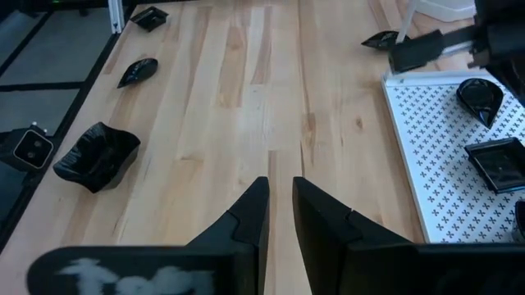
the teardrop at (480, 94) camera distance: 35.2 centimeters
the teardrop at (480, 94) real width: 5.9 centimeters
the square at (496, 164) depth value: 30.8 centimeters
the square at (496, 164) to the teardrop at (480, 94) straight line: 10.2 centimeters
